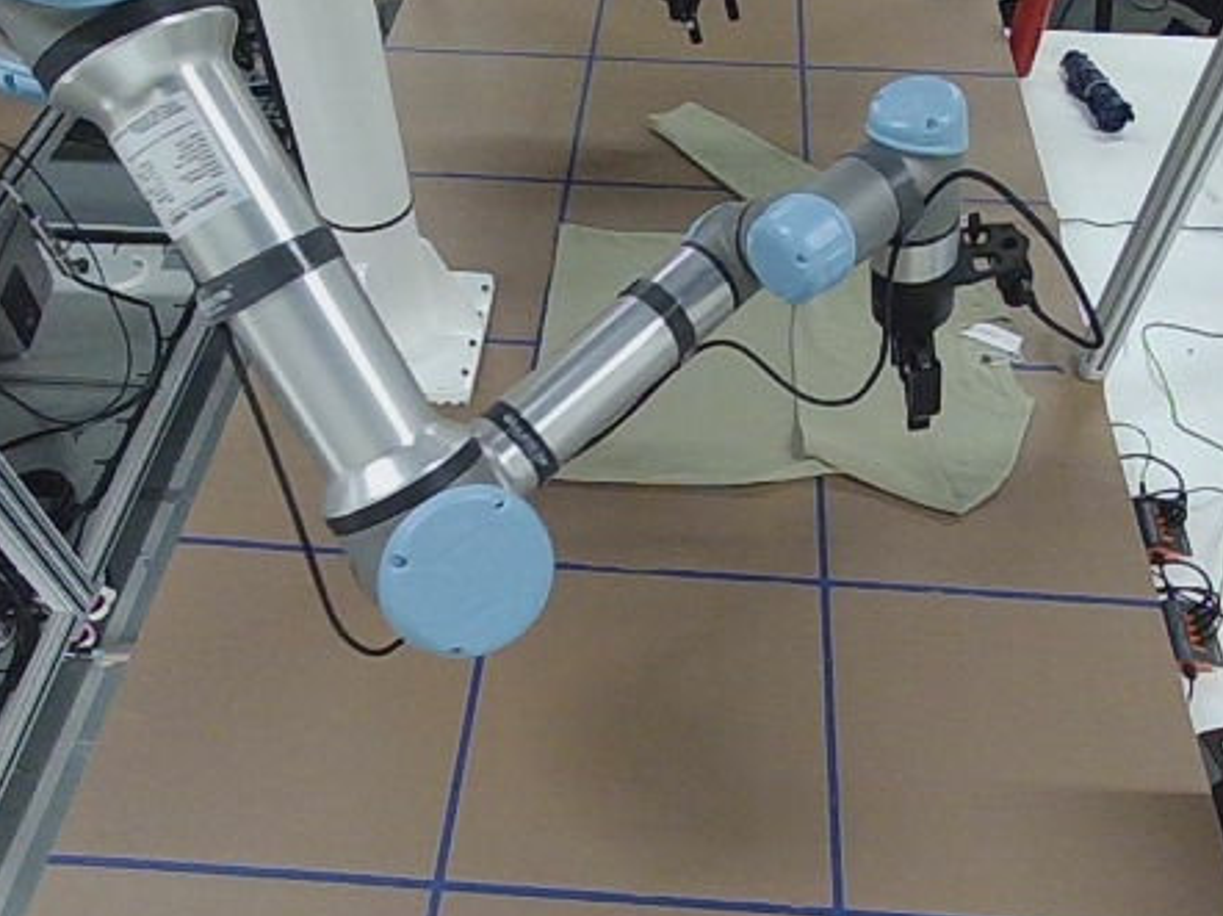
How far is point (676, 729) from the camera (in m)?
1.119
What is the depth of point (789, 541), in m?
1.271
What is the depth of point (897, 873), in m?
1.032
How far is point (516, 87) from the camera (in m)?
1.883
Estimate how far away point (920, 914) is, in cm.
100.6
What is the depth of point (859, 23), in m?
2.035
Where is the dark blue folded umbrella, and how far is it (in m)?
(1105, 98), 1.995 m
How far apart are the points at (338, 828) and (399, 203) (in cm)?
75.7
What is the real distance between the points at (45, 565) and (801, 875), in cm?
166.6
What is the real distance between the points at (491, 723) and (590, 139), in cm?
114.8
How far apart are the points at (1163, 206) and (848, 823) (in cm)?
82.4
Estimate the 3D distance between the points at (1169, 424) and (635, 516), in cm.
85.3
